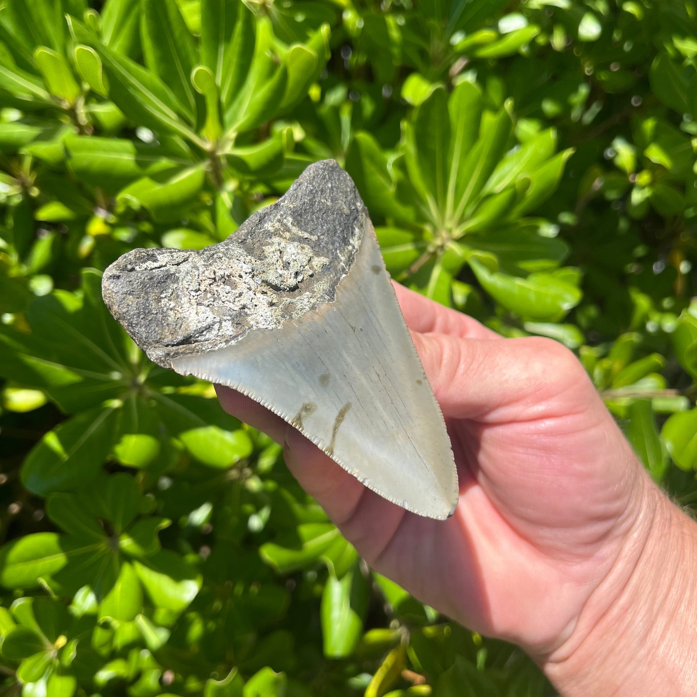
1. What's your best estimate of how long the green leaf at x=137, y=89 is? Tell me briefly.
Roughly 7.3 cm at its longest.
